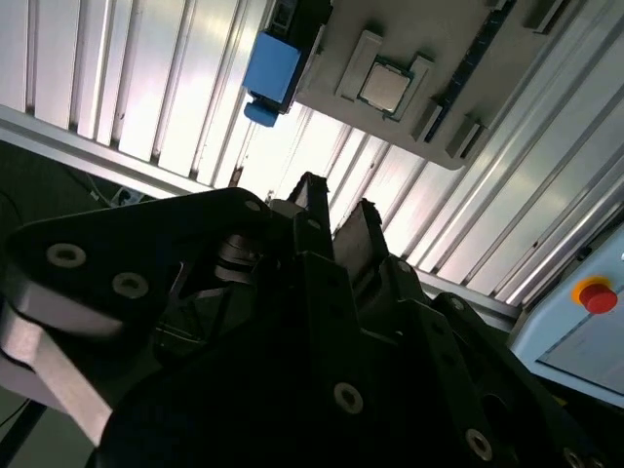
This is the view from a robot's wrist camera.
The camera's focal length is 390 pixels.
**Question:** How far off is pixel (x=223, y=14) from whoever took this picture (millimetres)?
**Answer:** approx. 312 millimetres

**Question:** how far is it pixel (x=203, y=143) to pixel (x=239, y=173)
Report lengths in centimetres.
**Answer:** approx. 4.4 centimetres

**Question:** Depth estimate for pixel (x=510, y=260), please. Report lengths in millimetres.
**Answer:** approx. 424 millimetres

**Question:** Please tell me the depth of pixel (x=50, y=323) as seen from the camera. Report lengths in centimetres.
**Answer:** approx. 6.5 centimetres

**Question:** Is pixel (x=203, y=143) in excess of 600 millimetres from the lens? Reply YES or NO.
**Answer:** NO

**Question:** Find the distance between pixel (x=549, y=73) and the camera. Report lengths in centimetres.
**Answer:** approx. 32.3 centimetres

